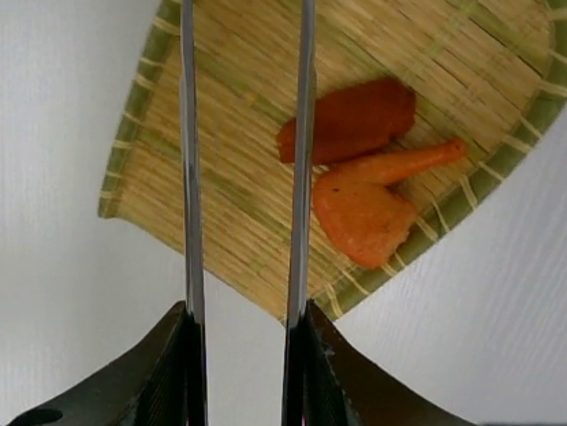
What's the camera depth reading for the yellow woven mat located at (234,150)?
Somewhere near 0.27 m.
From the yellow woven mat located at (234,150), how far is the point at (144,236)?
I'd say 0.08 m.
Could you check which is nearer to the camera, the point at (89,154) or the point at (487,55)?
The point at (487,55) is the nearer one.
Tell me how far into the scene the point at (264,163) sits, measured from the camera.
Somewhere near 0.27 m.
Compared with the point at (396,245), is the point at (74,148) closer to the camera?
No.
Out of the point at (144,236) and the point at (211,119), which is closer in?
Pretty sure it's the point at (211,119).
